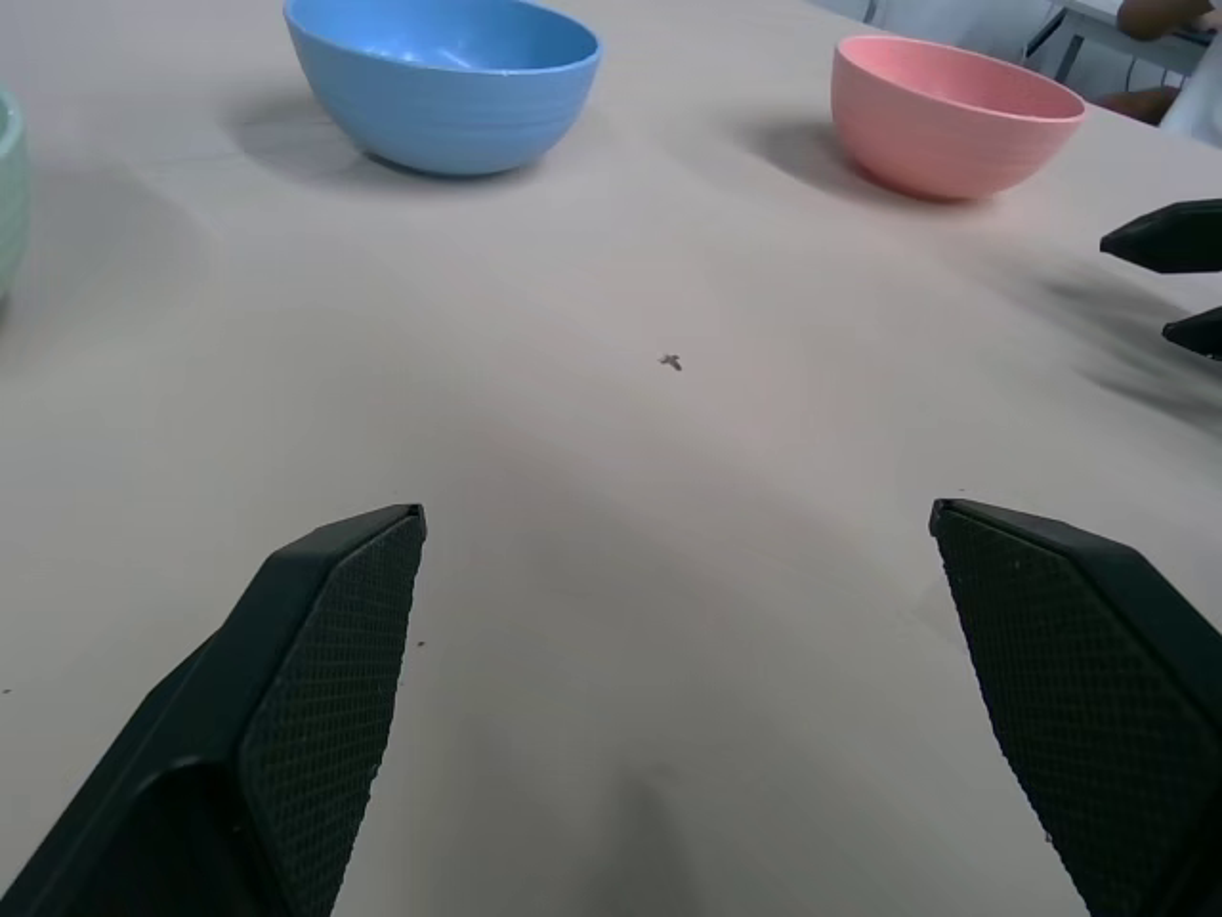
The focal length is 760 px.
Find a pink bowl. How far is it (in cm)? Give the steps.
Pixel: (944, 123)
Opposite edges: (833, 100), (1061, 146)
Size in pixels = √((1061 − 833)² + (146 − 100)²) = 233 px
Actual size ≈ 11.3 cm
Distance = focal length × actual size ÷ size in pixels = 760 × 11.3 ÷ 233 = 36.9 cm
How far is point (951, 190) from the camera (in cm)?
38.1
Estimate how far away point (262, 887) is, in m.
0.060
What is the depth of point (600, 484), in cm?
20.4
